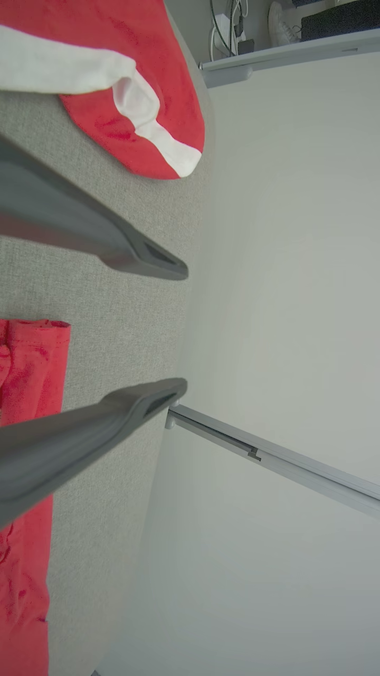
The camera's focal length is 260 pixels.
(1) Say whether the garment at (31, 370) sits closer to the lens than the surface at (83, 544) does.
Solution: Yes.
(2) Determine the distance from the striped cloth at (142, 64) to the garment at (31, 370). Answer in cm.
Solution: 26.8 cm.
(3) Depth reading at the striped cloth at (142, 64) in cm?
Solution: 20.8 cm.
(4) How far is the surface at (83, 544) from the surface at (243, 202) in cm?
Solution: 77.6 cm.
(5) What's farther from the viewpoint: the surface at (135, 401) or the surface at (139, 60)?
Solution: The surface at (139, 60).
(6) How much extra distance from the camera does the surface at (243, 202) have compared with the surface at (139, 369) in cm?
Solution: 34.6 cm.
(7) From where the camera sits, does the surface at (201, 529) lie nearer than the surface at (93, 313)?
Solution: No.
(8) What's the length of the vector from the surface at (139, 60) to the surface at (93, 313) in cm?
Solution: 22.0 cm.
